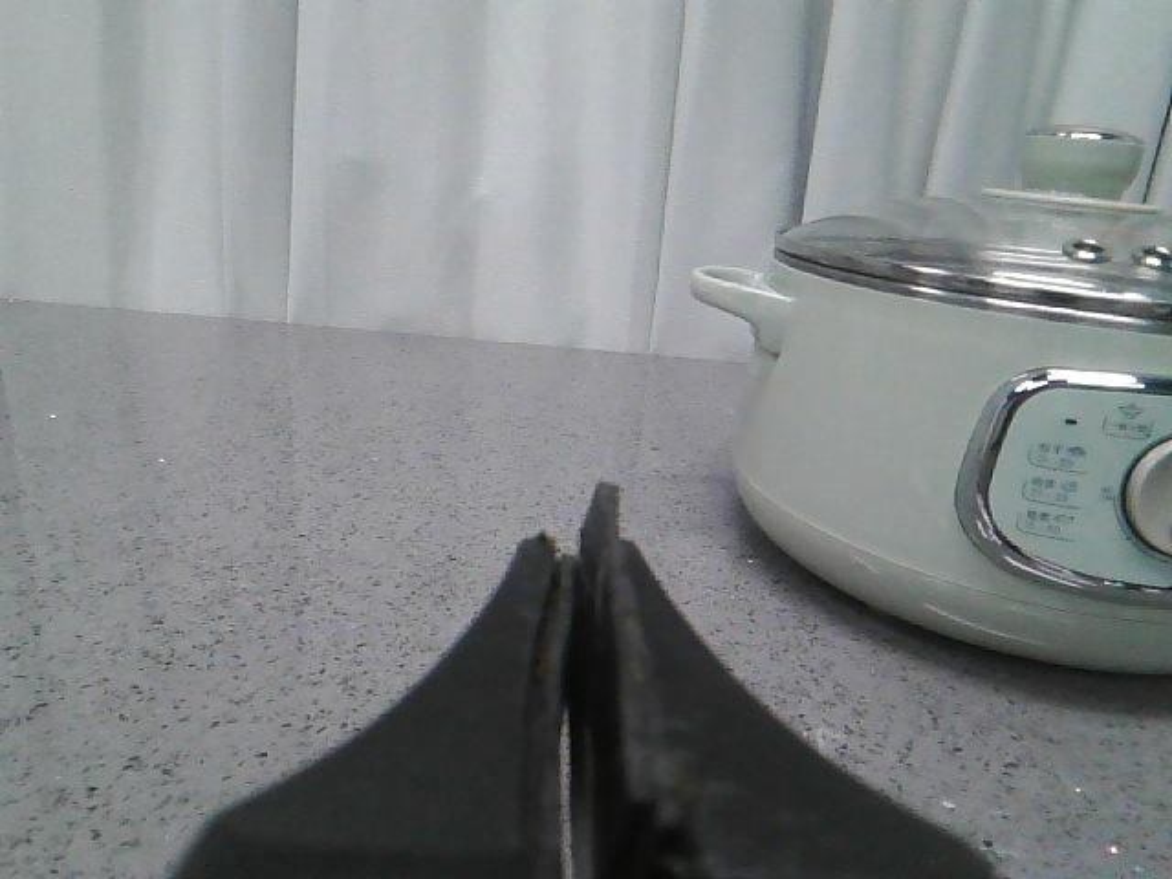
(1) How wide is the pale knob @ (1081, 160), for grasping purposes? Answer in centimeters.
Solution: I'd put it at 2.6 cm.
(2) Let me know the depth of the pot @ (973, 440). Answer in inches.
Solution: Depth: 11.9 in.
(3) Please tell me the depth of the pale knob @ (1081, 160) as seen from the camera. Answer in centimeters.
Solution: 36.5 cm, roughly.
